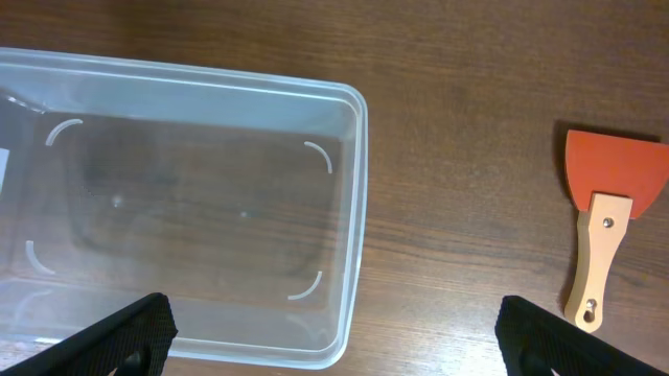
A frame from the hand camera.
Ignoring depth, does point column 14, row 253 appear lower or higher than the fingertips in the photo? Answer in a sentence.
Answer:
In the photo, point column 14, row 253 appears higher than the fingertips.
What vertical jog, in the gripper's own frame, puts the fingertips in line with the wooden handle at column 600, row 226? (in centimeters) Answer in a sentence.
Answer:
The gripper's vertical error to the wooden handle at column 600, row 226, expressed in its own frame, is 8.7cm down.
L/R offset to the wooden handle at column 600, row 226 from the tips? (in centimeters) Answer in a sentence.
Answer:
For the fingers to line up with the wooden handle at column 600, row 226, the hand should shift 24.2cm to the right.
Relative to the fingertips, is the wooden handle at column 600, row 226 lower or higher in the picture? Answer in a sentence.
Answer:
In the picture, the wooden handle at column 600, row 226 appears higher than the fingertips.
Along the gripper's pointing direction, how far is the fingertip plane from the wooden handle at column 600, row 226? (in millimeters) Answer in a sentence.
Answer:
The remaining forward travel before the fingers are even with the wooden handle at column 600, row 226 is 192mm.
